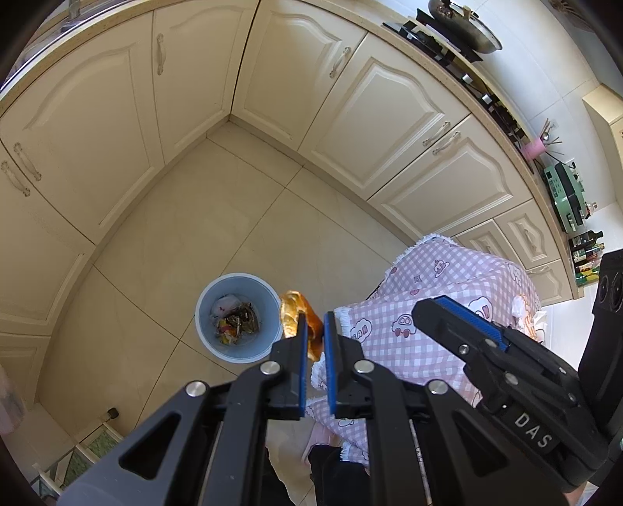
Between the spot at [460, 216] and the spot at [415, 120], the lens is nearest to the spot at [415, 120].
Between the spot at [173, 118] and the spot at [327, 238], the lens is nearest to the spot at [173, 118].
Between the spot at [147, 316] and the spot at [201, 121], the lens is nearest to the spot at [147, 316].
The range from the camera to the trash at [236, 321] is 78.9 centimeters.
